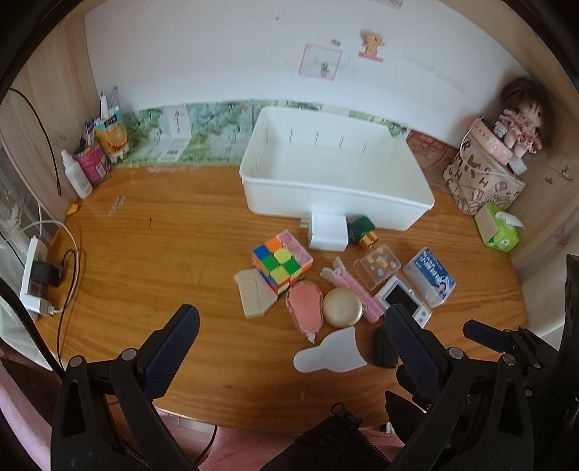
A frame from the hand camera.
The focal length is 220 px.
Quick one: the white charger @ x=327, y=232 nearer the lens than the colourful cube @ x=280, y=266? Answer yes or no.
No
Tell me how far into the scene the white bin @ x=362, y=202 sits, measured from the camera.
31.4 cm
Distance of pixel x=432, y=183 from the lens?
47.5 cm
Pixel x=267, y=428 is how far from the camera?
20.0 cm
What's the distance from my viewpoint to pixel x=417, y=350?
7.1 cm
